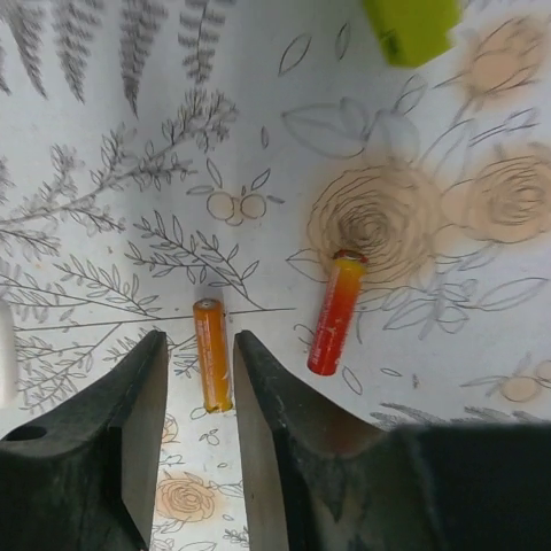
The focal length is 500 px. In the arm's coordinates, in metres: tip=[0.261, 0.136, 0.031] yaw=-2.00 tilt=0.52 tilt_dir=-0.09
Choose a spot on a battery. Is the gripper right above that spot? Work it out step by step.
Battery: at (209, 309)
Spot straight below the gripper: (213, 308)
Gap right in the image ≈ -0.002 m
Gap up in the image ≈ -0.001 m
Image right, in the arm's axes = (cos(yaw), sin(yaw)) = (cos(-2.00), sin(-2.00)) = (-0.416, -0.909)
Image up, in the arm's axes = (-sin(yaw), cos(yaw)) = (0.909, -0.416)
Move = gap right × image right + gap up × image up = -0.002 × (-0.416, -0.909) + (-0.001) × (0.909, -0.416) = (0.000, 0.002) m
Target = tip + move = (0.261, 0.136) + (0.000, 0.002) = (0.261, 0.138) m
Distance to move = √(0.000² + 0.002²) = 0.002 m
Lined up (within 0.02 m)? 0.002 < 0.02, so yes
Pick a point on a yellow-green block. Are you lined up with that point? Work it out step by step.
Yellow-green block: at (411, 23)
Spot straight below the gripper: (213, 308)
Gap right in the image ≈ 0.048 m
Gap up in the image ≈ 0.085 m
Image right, in the arm's axes = (cos(yaw), sin(yaw)) = (cos(-2.00), sin(-2.00)) = (-0.416, -0.909)
Image up, in the arm's axes = (-sin(yaw), cos(yaw)) = (0.909, -0.416)
Move = gap right × image right + gap up × image up = 0.048 × (-0.416, -0.909) + 0.085 × (0.909, -0.416) = (0.057, -0.079) m
Target = tip + move = (0.261, 0.136) + (0.057, -0.079) = (0.318, 0.057) m
Distance to move = √(0.057² + (-0.079)²) = 0.097 m
Lined up (within 0.02 m)? 0.097 ≥ 0.02, so no
